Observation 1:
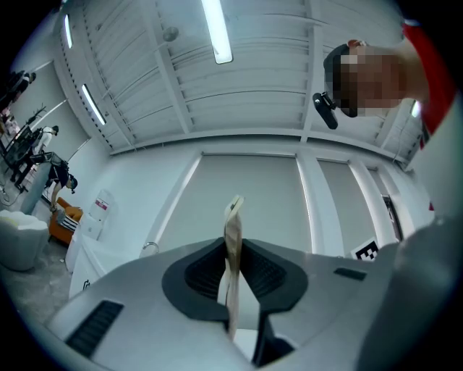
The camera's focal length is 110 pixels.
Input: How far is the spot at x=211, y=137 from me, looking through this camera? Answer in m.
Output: approx. 1.88 m
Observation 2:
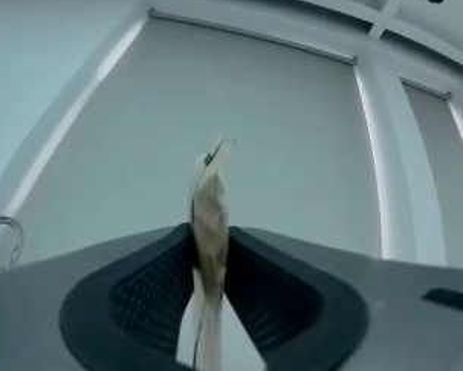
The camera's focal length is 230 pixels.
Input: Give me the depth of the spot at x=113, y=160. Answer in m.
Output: approx. 0.90 m
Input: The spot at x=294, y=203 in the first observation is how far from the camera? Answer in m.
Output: approx. 1.10 m
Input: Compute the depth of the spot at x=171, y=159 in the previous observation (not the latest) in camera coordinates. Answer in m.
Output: approx. 1.65 m
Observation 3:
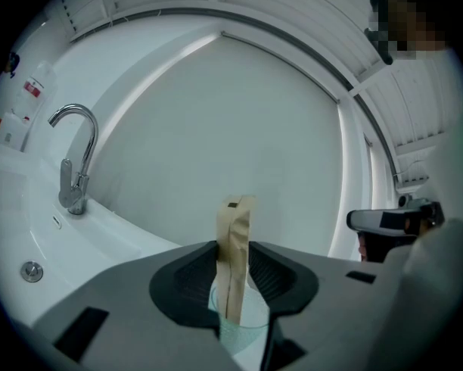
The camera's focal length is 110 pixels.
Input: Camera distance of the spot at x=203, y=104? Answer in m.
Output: approx. 0.51 m
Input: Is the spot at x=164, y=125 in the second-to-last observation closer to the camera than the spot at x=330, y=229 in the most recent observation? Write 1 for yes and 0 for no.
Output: 0
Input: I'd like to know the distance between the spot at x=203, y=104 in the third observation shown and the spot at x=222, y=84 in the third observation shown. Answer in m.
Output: approx. 0.21 m
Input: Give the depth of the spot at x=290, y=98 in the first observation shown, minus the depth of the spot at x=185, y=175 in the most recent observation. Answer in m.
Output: 0.73 m
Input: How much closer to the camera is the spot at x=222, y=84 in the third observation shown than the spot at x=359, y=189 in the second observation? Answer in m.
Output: 0.55 m
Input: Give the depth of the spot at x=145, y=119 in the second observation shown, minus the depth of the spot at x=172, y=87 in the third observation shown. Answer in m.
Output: 0.52 m
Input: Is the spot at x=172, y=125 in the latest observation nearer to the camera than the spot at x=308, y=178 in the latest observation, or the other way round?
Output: the spot at x=172, y=125 in the latest observation
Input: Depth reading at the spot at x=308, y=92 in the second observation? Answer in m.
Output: approx. 1.26 m
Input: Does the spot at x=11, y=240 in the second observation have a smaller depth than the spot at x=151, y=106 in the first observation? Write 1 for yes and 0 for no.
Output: 1
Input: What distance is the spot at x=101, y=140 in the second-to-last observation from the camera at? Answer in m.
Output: approx. 0.92 m
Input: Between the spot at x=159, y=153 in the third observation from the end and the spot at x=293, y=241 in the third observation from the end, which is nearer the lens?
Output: the spot at x=293, y=241 in the third observation from the end
